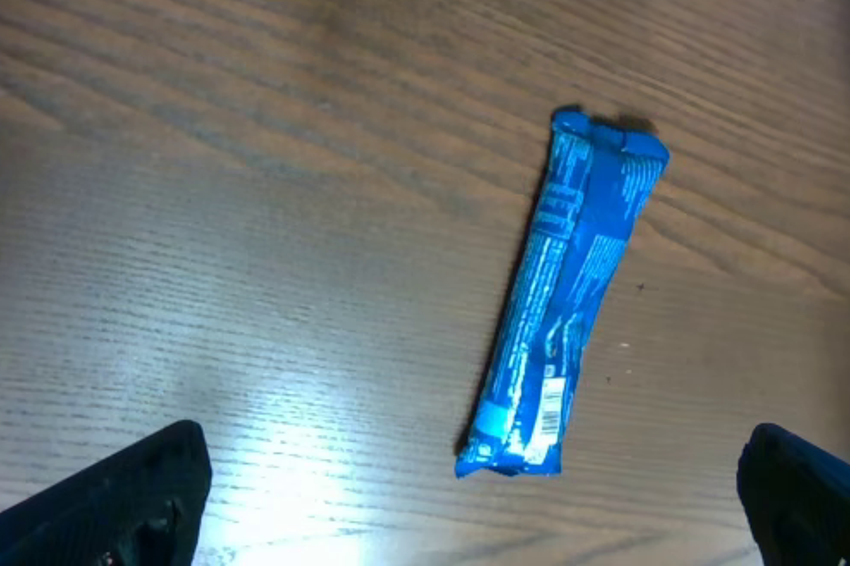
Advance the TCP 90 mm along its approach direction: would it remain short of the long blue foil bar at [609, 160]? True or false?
True
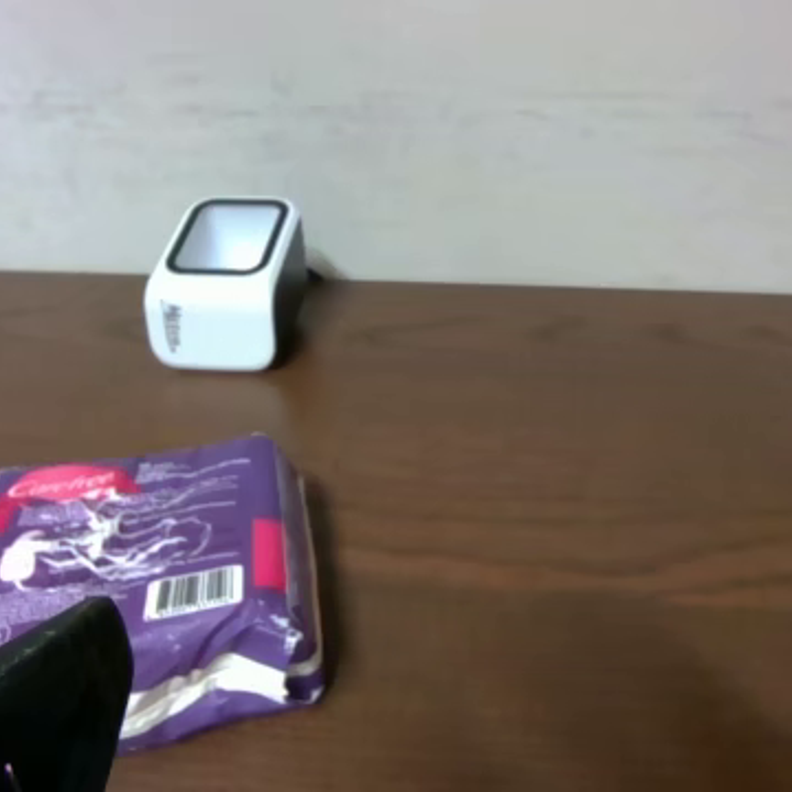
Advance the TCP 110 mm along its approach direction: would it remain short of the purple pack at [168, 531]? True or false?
True
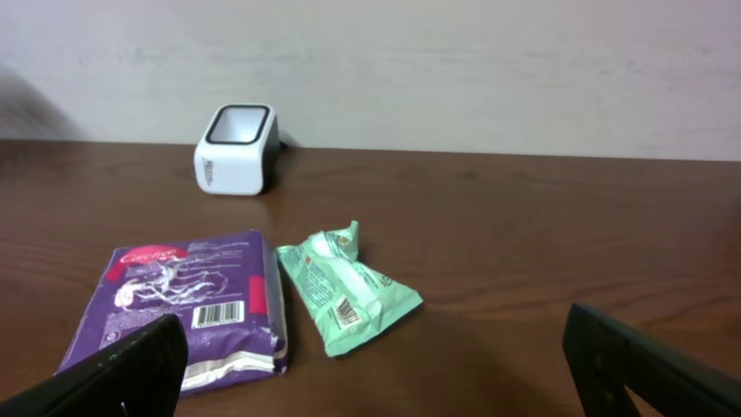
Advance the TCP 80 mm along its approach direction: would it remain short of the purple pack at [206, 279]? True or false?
True
